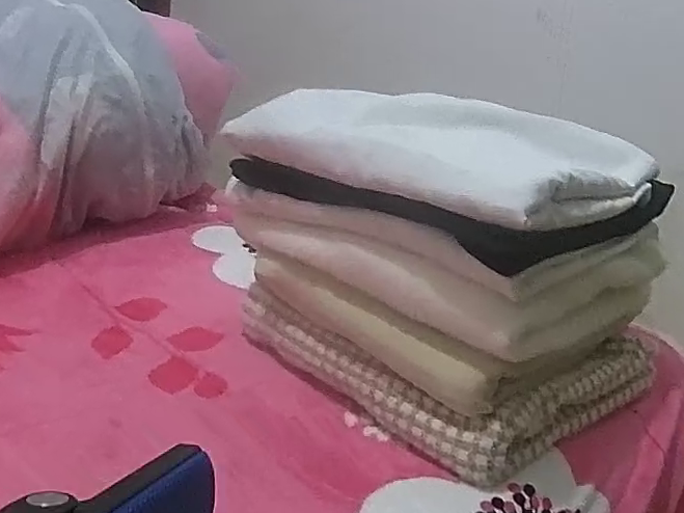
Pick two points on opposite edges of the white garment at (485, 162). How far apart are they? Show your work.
Actual size ≈ 30.1 cm
Opposite edges: (255, 108), (639, 198)
Size in pixels = sqrt((639 - 255)^2 + (198 - 108)^2) = 394 px
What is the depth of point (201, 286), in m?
0.751
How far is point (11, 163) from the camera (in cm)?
69.5
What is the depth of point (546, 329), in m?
0.502
